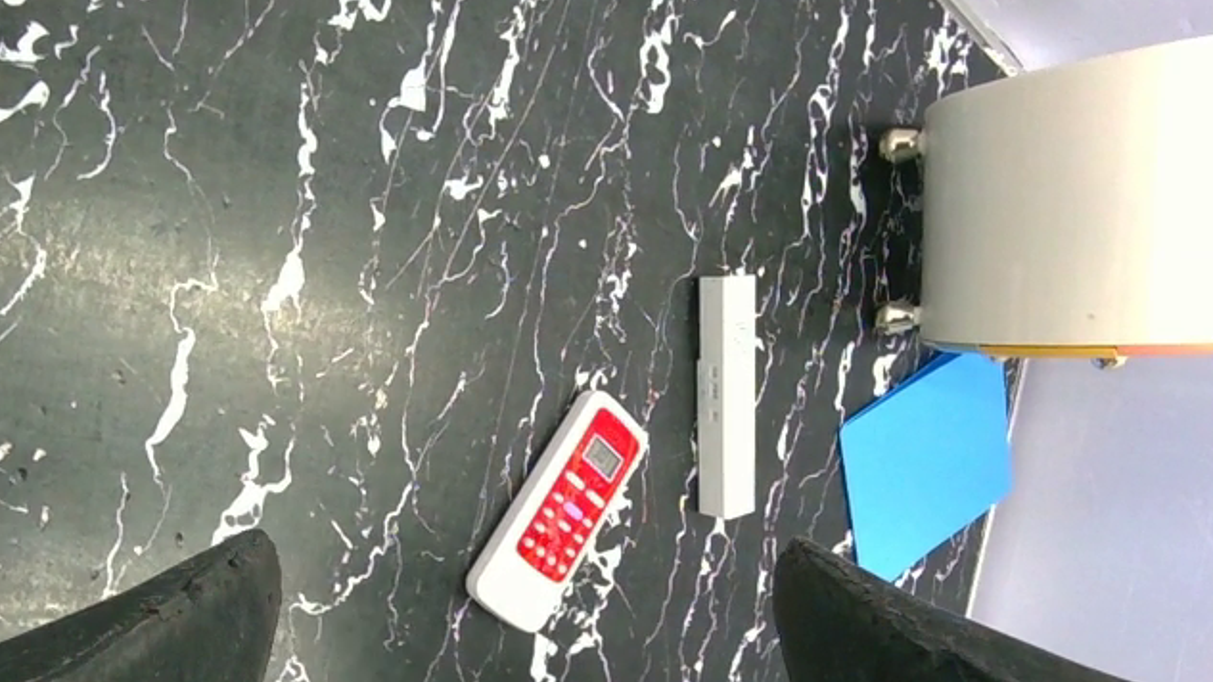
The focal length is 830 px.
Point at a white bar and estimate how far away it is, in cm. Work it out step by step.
Location: (723, 290)
Edge pixels: (727, 276), (727, 518)
Apparent size = 518 - 276 = 242 px
Physical size: about 14.9 cm
Distance from the camera = focal length * physical size / apparent size = 830 * 14.9 / 242 = 51.1 cm
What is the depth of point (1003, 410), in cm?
74.7
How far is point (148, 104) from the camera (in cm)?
31.6
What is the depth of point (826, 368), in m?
0.61
